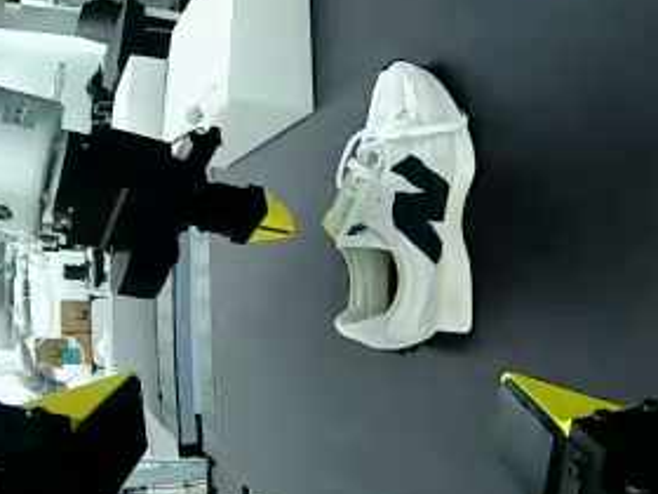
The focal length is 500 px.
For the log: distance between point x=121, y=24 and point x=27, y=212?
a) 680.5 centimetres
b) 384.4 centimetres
b)
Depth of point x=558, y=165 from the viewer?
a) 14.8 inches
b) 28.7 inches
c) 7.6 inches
a)
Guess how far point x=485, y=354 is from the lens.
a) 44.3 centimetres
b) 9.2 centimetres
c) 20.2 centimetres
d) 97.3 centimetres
a)
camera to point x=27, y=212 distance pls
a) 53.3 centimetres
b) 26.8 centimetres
b)
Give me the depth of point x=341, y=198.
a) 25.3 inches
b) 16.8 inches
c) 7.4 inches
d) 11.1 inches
b)
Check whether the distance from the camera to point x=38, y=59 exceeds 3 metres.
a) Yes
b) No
a)
